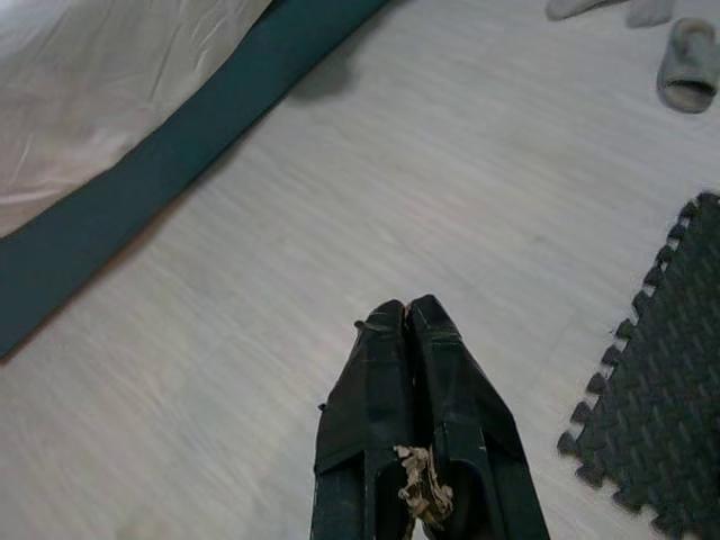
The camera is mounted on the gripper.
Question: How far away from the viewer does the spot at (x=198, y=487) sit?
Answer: The depth is 65.2 centimetres.

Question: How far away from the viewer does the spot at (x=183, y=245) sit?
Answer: The depth is 83.8 centimetres.

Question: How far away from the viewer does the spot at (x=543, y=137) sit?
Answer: The depth is 87.0 centimetres.

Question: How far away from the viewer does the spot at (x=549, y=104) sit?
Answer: The depth is 89.6 centimetres.

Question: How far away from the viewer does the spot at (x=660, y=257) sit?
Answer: The depth is 72.9 centimetres.

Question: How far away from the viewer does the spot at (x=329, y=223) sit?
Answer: The depth is 82.8 centimetres.

